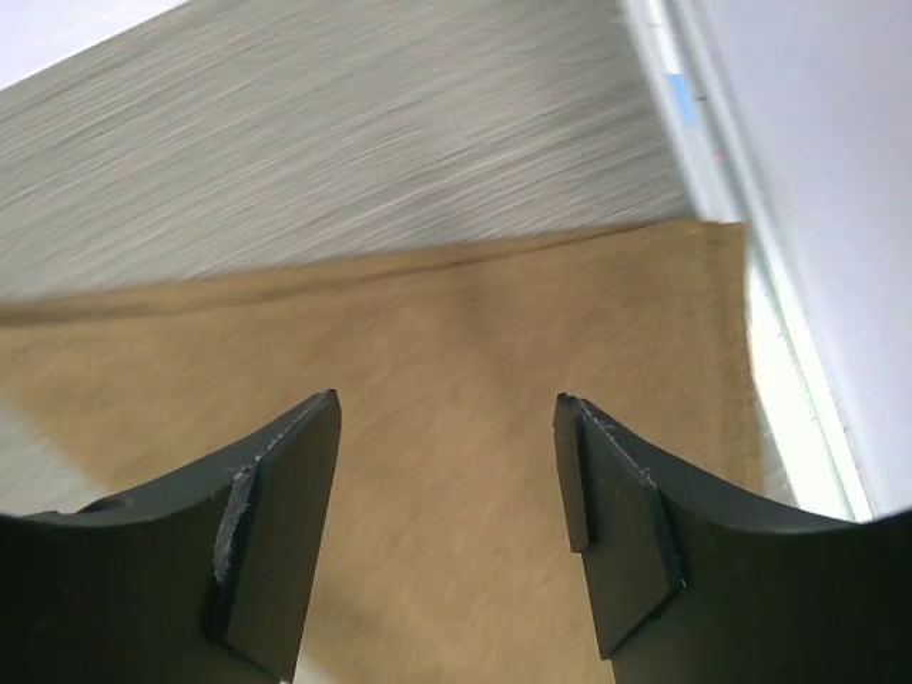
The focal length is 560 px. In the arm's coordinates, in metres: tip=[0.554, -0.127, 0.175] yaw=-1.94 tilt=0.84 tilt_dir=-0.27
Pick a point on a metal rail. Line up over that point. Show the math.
Metal rail: at (713, 143)
Spot straight below the gripper: (484, 364)
Error right in the picture ≈ 0.120 m
Error up in the picture ≈ 0.119 m
Picture right, in the arm's axes = (cos(yaw), sin(yaw)) = (cos(-1.94), sin(-1.94)) = (-0.361, -0.933)
Picture up, in the arm's axes = (-sin(yaw), cos(yaw)) = (0.933, -0.361)
Move = error right * picture right + error up * picture up = 0.120 * (-0.361, -0.933) + 0.119 * (0.933, -0.361) = (0.068, -0.155) m
New position = tip + move = (0.554, -0.127) + (0.068, -0.155) = (0.622, -0.282) m
Length of the move = sqrt(0.068^2 + (-0.155)^2) = 0.169 m
Lined up already (within 0.02 m)? 0.169 >= 0.02, so no
